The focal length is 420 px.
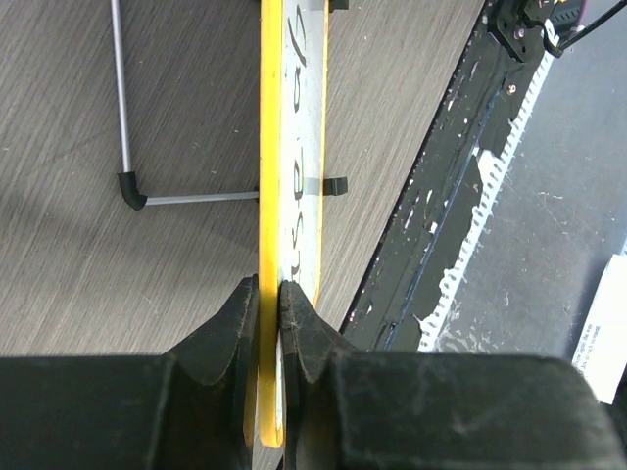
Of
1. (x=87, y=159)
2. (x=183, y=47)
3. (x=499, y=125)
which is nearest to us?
(x=87, y=159)

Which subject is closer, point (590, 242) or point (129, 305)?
point (129, 305)

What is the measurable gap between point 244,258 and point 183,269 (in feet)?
0.160

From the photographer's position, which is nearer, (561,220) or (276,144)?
(276,144)

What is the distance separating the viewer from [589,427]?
32 mm

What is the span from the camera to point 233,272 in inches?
12.70

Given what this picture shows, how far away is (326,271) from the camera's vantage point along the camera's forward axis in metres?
0.375

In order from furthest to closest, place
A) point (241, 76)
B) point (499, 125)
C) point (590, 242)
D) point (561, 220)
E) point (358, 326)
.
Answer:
point (590, 242) → point (561, 220) → point (499, 125) → point (358, 326) → point (241, 76)

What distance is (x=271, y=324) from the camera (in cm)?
12.5

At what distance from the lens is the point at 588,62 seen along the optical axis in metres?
0.565

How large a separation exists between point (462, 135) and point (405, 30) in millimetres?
124

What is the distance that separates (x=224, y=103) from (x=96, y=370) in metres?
0.291

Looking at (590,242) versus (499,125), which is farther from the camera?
(590,242)

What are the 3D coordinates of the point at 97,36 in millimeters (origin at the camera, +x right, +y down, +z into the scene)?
(-132, -121, 245)

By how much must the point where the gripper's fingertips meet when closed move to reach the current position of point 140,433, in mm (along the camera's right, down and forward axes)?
(3, -3, -116)

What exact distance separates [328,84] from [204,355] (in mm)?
307

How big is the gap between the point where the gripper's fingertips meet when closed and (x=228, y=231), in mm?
174

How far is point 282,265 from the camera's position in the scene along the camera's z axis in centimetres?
13.2

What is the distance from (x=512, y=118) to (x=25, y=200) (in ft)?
1.568

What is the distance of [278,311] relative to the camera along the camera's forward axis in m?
0.125

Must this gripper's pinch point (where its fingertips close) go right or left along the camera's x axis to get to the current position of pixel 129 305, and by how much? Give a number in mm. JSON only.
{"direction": "left", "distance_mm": 110}

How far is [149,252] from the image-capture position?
28.2 cm

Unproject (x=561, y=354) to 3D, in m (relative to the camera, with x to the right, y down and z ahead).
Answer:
(0.358, 0.174, 0.643)

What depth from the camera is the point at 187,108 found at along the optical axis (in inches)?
11.17

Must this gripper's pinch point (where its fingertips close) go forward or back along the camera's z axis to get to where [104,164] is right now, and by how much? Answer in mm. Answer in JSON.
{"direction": "forward", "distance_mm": 110}

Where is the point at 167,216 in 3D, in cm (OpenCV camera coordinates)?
(-10.2, -1.3, 28.6)

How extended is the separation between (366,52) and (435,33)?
0.087 metres
